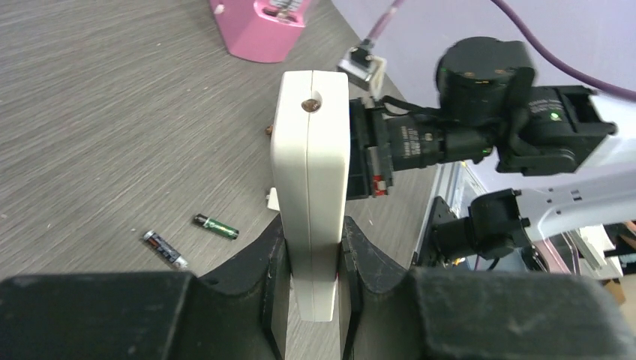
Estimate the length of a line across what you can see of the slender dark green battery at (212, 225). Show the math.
Real size ~ 4.5 cm
Edges: (194, 217), (237, 236)
Apparent size = sqrt((237 - 194)**2 + (236 - 217)**2) = 47 px
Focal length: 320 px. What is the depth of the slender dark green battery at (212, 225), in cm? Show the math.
Depth = focal length * real size / apparent size = 320 * 4.5 / 47 = 30.6 cm
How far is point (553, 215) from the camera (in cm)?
42.3
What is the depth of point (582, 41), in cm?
55.2
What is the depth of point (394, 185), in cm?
55.0
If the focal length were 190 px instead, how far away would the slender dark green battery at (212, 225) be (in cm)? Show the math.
Depth = focal length * real size / apparent size = 190 * 4.5 / 47 = 18.2 cm
